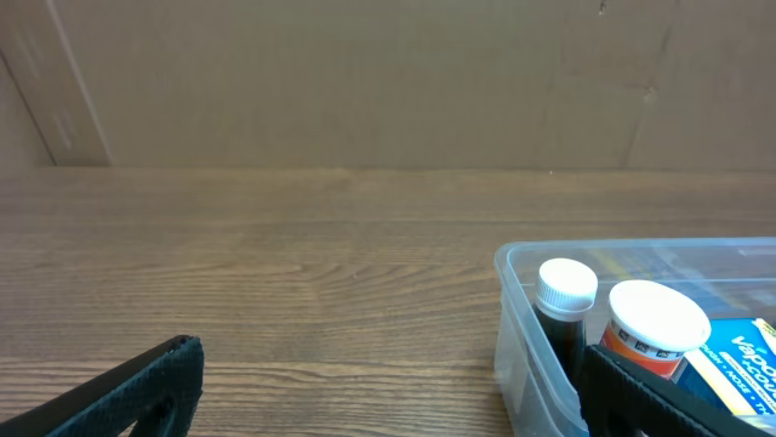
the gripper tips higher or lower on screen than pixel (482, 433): higher
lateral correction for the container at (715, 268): right
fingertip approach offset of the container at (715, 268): 6 inches
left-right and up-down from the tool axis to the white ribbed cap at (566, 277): right by 4 inches, down by 2 inches
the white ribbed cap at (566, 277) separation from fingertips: 6 inches
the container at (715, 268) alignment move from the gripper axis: right by 9 inches, down by 3 inches
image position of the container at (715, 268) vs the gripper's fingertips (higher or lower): higher
